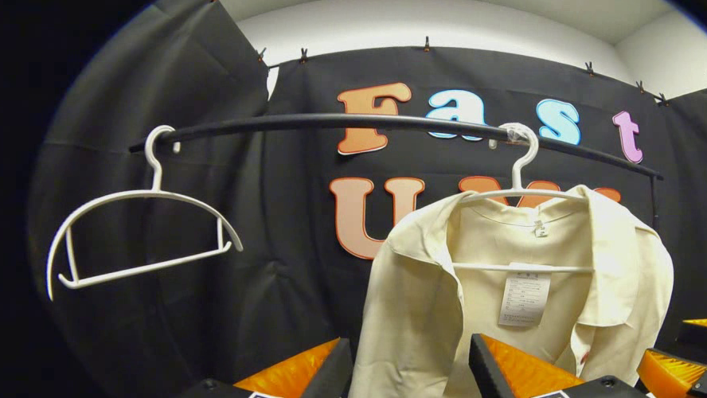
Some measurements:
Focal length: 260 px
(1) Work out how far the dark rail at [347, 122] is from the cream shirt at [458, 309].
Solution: About 0.253 m, straight-line.
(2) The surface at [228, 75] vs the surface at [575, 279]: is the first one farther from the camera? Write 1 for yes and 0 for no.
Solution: 1
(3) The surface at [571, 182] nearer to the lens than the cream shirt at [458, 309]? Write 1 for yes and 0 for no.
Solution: 0
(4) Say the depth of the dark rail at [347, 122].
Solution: Roughly 0.254 m from the viewpoint.
